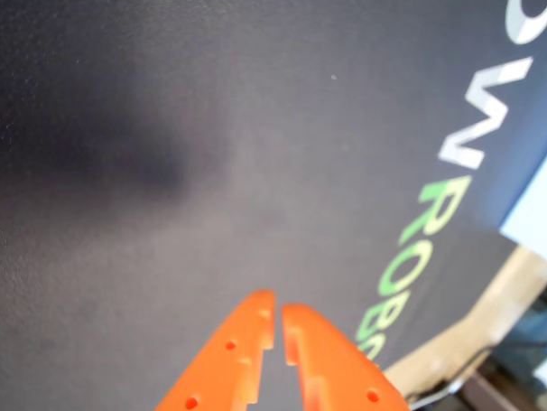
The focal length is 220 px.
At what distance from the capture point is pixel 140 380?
17.2cm

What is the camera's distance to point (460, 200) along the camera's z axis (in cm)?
28.3

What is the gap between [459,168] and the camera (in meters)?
0.251

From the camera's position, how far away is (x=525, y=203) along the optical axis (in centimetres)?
35.7

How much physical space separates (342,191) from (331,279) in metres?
0.101

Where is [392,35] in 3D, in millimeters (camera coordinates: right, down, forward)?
(76, -109, 145)

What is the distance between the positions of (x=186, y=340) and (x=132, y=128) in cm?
16.2

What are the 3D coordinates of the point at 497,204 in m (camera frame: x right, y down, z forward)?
(0.338, -0.001, 0.342)

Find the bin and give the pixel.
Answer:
(539, 224)

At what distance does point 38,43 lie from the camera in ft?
0.259

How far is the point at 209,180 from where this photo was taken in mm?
130

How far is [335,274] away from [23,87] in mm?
249

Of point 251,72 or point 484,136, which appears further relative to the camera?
point 484,136

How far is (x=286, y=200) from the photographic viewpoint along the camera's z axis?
0.531 ft

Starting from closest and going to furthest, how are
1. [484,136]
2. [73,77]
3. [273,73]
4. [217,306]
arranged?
[73,77], [273,73], [217,306], [484,136]

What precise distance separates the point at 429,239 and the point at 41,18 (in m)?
0.374

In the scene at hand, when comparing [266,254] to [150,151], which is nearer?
[150,151]

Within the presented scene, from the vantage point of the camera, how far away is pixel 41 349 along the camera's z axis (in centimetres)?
12.5
